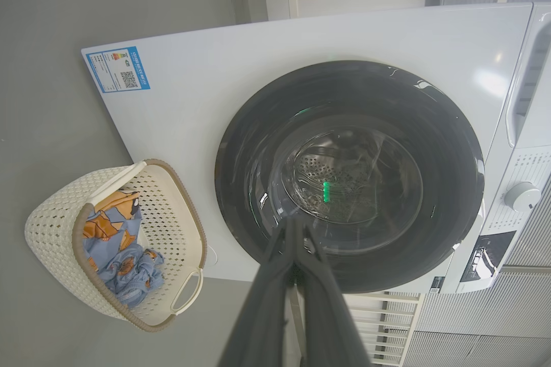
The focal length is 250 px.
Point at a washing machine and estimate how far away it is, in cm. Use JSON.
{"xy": [375, 123], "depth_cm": 39.7}
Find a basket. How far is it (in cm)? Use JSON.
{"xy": [171, 233], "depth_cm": 55.6}
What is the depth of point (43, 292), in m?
0.36
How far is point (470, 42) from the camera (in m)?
0.31
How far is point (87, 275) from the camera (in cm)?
31.4
